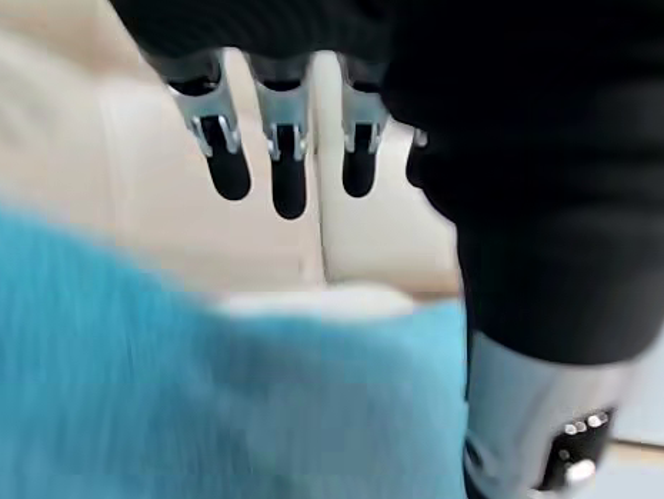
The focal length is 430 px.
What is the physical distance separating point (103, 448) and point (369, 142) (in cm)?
11.7

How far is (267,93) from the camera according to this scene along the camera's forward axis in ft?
0.43

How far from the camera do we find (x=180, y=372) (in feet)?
0.35

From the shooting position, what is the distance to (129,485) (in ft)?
0.27

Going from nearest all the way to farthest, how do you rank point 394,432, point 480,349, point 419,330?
1. point 480,349
2. point 394,432
3. point 419,330

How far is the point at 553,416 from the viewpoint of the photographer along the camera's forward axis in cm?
5.9

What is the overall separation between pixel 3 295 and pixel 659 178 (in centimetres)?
12.0

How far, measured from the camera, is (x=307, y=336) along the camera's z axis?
0.534 feet

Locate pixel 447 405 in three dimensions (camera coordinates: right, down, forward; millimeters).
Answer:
(43, 57, 155)

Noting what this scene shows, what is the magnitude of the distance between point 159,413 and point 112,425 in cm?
1.0

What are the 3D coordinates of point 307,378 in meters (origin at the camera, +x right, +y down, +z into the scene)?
(-0.008, 0.042, 0.138)

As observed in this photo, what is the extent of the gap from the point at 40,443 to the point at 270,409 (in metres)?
0.05

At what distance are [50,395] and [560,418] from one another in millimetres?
94

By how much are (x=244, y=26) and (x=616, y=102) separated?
0.170 feet

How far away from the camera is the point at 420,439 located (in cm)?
13.2

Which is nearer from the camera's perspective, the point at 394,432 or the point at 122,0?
the point at 122,0

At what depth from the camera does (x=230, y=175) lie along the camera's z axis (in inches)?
5.90

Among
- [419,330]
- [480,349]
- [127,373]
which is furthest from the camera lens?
[419,330]

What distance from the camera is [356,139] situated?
5.91 inches

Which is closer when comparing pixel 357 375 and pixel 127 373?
pixel 127 373

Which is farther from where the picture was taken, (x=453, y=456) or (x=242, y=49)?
(x=453, y=456)

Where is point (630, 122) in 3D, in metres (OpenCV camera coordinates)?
(0.030, -0.013, 0.045)

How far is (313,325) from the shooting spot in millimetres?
171
